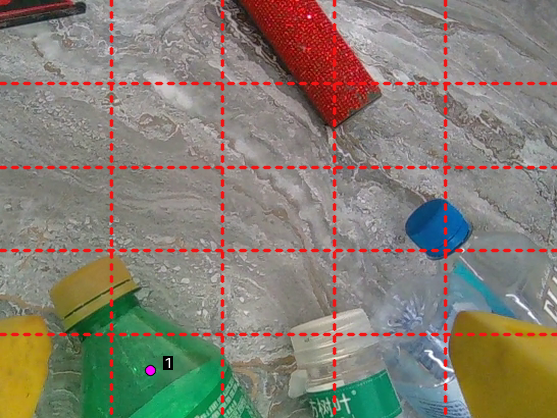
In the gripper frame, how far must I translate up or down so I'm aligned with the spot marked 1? down by 0.045 meters
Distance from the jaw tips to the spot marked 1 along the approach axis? roughly 0.028 meters
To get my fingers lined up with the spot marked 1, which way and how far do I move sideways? left by 0.033 meters
